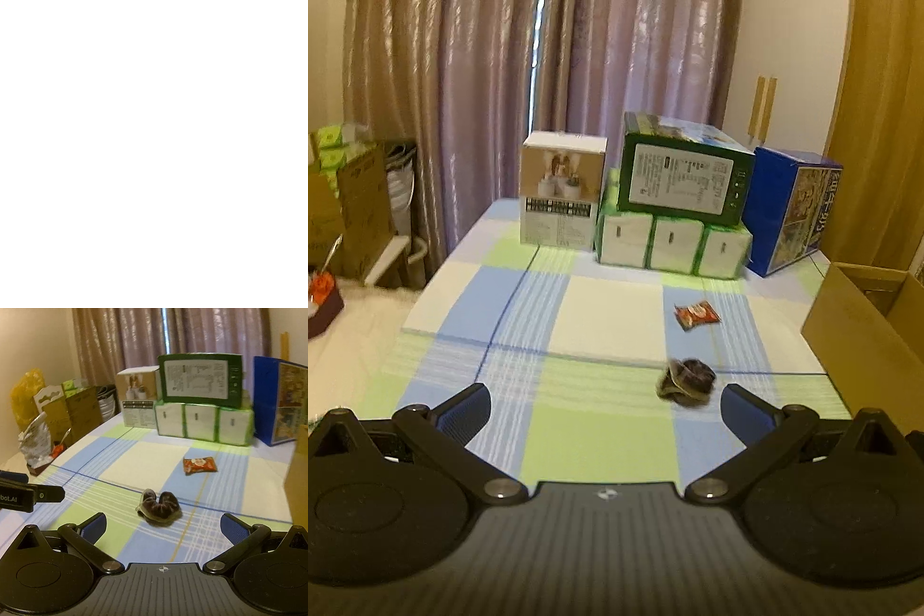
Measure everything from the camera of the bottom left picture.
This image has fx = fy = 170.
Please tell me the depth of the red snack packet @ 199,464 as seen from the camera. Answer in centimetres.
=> 34.0
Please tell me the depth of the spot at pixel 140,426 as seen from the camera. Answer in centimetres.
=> 55.8
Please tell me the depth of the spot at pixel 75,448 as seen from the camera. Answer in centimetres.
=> 51.0
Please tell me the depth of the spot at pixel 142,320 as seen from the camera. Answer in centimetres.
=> 114.7
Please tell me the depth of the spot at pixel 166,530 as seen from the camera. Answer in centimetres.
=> 24.6
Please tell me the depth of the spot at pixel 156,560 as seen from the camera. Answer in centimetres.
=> 20.5
